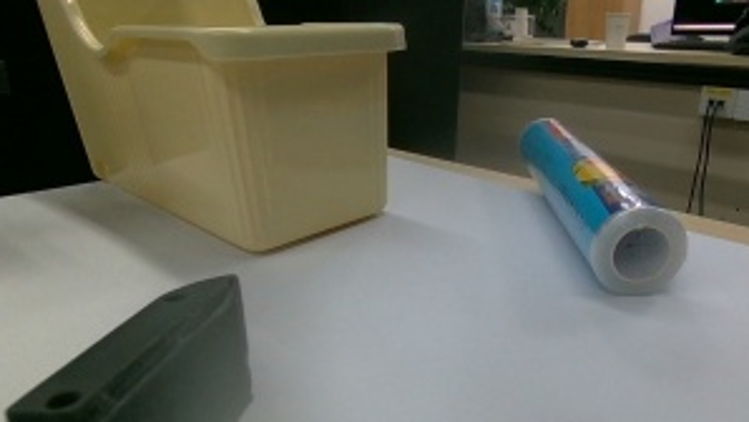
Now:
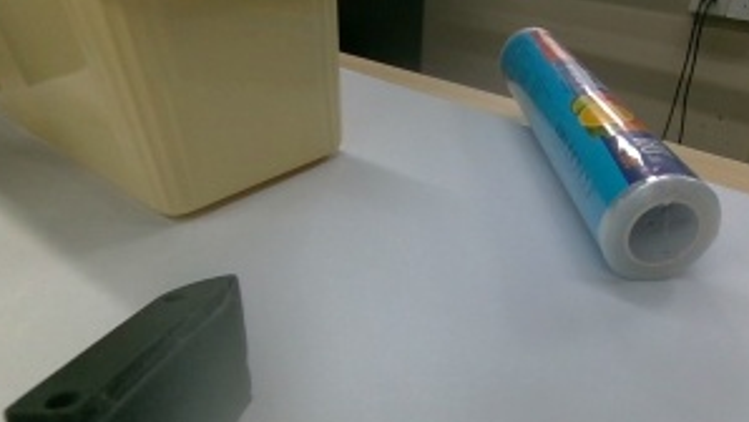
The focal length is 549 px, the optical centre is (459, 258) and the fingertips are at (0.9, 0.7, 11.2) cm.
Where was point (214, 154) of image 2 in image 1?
[290, 204]
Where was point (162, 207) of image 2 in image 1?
[246, 244]
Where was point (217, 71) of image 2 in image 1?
[299, 142]
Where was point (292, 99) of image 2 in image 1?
[351, 166]
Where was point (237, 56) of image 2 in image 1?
[314, 132]
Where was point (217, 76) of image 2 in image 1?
[298, 146]
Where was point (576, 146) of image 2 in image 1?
[573, 196]
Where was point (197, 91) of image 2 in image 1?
[283, 156]
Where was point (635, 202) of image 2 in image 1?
[615, 227]
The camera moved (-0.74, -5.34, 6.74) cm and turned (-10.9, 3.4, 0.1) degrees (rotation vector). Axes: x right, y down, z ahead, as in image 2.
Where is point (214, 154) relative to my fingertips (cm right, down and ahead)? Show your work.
Same point in image 1: (290, 204)
Lens distortion: small
With the camera's turn undone = (290, 204) rotated by (10.9, -3.4, -0.1) degrees = (246, 93)
Shift in y = 93 - 154 = -61 px
Pixels from centre = 93 - 258 = -165 px
Depth = (focal length · move down - pixels from centre · move ahead) / shift = (549 · (-5.34) - (-165) · 6.74) / (-61) = (-2931.66 - (-1112.1)) / (-61) = -1819.56 / (-61) = 29.8 cm
Right of the camera = (x - centre x) · depth / focal length = (214 - 459) · 29.8 / 549 = -13.3 cm
Down from the camera = (y - centre y) · depth / focal length = (154 - 258) · 29.8 / 549 = -5.6 cm
Offset = (right, down, depth) - fingertips = (-13.3, -5.6, 29.8) - (0.9, 0.7, 11.2) = (-14.2, -6.3, 18.6) cm
Between the fingers? no
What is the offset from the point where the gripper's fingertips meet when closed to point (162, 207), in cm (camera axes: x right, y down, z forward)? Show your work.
Same point in image 1: (246, 244)
Lens distortion: small
With the camera's turn undone = (246, 244) rotated by (10.9, -3.4, -0.1) degrees = (202, 136)
Shift in y = 136 - 207 = -71 px
Pixels from centre = 136 - 258 = -122 px
Depth = (focal length · move down - pixels from centre · move ahead) / shift = (549 · (-5.34) - (-122) · 6.74) / (-71) = (-2931.66 - (-822.28)) / (-71) = -2109.38 / (-71) = 29.7 cm
Right of the camera = (x - centre x) · depth / focal length = (162 - 459) · 29.7 / 549 = -16.1 cm
Down from the camera = (y - centre y) · depth / focal length = (207 - 258) · 29.7 / 549 = -2.8 cm
Offset = (right, down, depth) - fingertips = (-16.1, -2.8, 29.7) - (0.9, 0.7, 11.2) = (-17.0, -3.5, 18.5) cm
Between the fingers? no
